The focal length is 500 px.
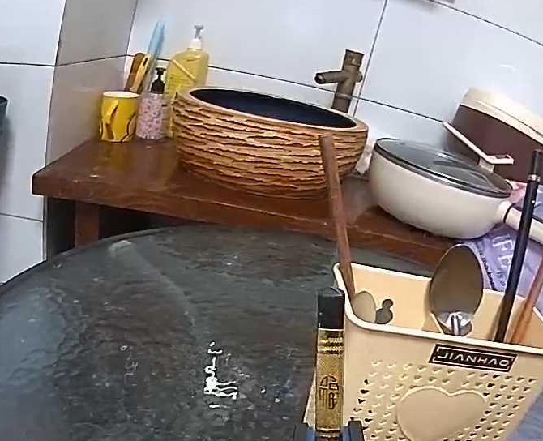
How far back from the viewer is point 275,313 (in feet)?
1.74

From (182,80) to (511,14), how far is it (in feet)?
2.74

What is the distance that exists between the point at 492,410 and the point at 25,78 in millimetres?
885

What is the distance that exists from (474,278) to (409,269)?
443mm

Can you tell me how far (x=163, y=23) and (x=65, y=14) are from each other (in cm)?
40.1

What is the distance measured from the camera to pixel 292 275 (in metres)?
0.63

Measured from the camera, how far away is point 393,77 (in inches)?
46.60

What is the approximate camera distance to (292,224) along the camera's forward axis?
0.82m

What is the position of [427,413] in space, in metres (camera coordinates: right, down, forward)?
(0.089, 0.109, 0.259)

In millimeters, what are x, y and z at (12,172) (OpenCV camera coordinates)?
(-499, -110, 867)

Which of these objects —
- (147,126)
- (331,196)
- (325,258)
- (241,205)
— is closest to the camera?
(331,196)

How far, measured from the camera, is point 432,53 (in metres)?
1.16

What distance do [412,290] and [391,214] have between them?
2.031ft

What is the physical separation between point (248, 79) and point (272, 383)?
0.92 metres

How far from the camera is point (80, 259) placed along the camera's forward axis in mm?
555

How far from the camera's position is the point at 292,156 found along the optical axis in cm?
83.0

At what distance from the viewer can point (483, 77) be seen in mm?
1172

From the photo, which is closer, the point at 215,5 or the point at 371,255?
the point at 371,255

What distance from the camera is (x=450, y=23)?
1.13 m

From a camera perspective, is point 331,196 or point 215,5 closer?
point 331,196

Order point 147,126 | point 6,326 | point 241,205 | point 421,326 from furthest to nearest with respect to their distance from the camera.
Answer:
1. point 147,126
2. point 241,205
3. point 6,326
4. point 421,326

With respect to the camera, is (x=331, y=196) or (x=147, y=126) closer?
(x=331, y=196)

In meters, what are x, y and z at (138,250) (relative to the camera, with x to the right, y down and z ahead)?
(-0.165, 0.033, 0.606)
